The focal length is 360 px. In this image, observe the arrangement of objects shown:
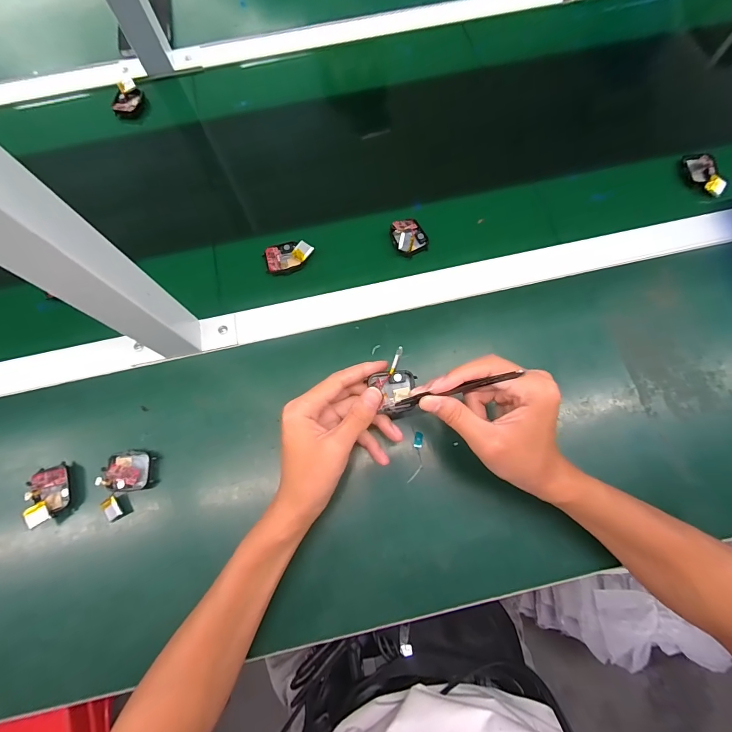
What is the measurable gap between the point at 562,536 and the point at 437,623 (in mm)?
205

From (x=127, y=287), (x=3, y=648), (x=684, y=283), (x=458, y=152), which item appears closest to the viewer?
(x=127, y=287)

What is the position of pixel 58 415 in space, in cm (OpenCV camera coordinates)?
(-33.9, 5.4, 40.2)

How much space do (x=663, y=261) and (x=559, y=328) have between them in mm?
145

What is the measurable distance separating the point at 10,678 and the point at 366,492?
35.1 cm

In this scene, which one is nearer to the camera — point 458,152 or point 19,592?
point 19,592

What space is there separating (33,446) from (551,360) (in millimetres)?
570

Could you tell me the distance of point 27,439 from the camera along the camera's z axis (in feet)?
1.307

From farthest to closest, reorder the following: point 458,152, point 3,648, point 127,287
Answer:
point 458,152 > point 3,648 > point 127,287

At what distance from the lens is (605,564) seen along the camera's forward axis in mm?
329

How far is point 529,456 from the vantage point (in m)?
0.282

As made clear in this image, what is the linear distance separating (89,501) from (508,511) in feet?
1.372

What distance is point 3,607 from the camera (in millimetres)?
337

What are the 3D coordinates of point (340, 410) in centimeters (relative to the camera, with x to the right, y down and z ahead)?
(-2.4, 4.1, 34.2)

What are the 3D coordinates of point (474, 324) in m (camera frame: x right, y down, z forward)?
(0.123, -0.047, 0.411)

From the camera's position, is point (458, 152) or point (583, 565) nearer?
point (583, 565)

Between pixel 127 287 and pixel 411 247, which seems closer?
pixel 127 287

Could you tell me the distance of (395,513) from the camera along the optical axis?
1.159ft

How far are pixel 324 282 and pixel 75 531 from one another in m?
0.359

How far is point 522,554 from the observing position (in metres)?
0.345

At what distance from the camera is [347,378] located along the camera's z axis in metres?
0.324

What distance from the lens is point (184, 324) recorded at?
37.8 centimetres

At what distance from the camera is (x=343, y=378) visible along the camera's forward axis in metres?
0.323
